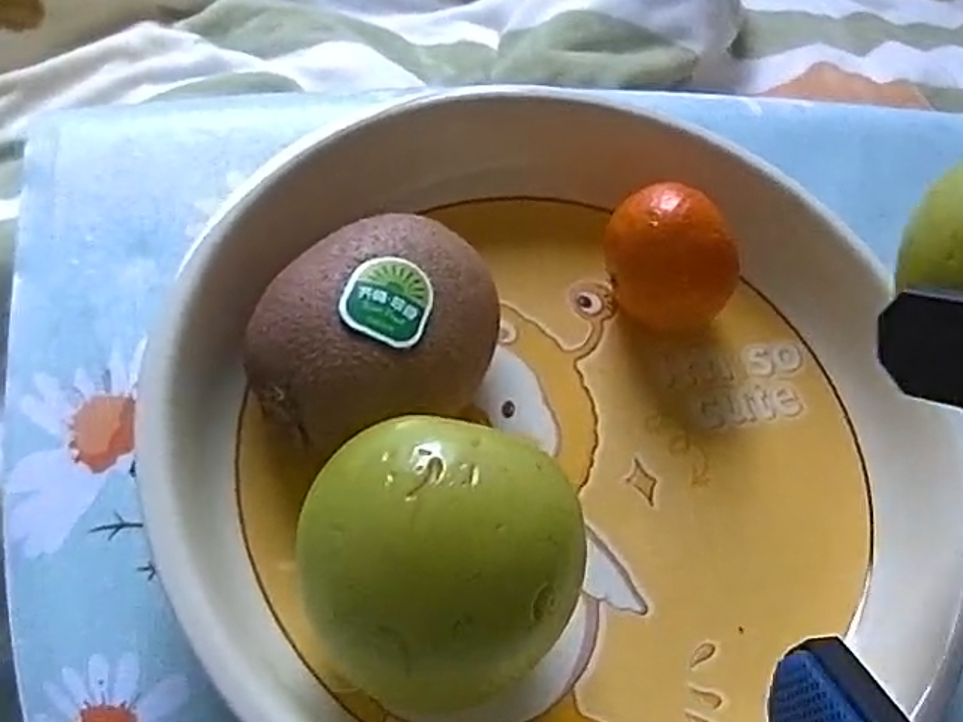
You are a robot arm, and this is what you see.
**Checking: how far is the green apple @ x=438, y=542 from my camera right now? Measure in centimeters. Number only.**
15.0

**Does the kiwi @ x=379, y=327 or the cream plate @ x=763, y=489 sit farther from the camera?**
cream plate

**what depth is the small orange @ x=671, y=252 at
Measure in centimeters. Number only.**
21.6

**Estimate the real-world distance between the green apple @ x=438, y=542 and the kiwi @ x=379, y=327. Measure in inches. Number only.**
2.1

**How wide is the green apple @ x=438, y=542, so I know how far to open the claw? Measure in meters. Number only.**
0.051

